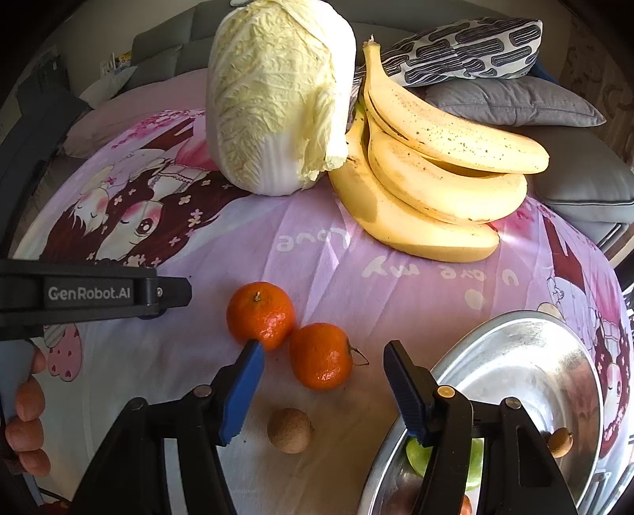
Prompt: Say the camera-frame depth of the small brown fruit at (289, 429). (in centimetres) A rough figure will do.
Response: 11

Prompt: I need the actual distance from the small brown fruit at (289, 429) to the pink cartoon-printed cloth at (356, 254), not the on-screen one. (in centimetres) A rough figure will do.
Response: 13

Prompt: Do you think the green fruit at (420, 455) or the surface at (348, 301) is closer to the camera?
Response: green fruit at (420, 455)

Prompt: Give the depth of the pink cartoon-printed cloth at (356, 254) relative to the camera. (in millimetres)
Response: 180

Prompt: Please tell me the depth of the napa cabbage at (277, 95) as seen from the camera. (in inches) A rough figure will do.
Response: 4

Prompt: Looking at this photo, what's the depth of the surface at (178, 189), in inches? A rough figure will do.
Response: 8

